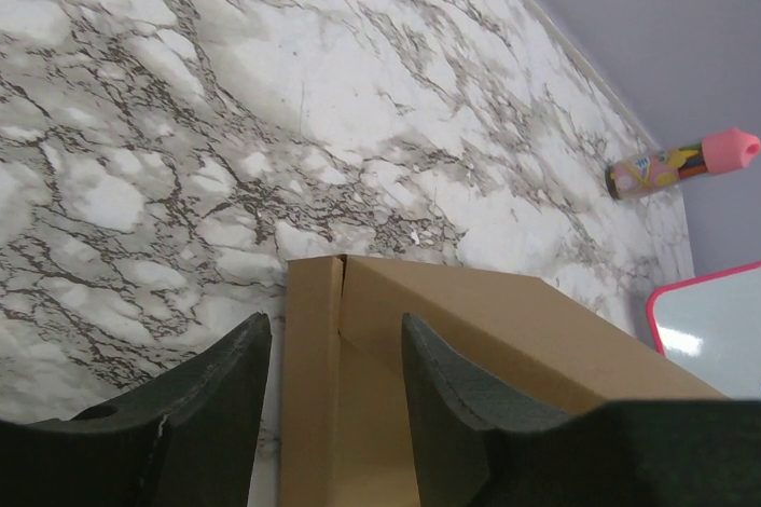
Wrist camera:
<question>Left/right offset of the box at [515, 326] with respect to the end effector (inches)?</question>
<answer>2.7 inches to the right</answer>
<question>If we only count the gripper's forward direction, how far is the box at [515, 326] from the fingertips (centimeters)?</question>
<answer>~1.7 centimeters</answer>
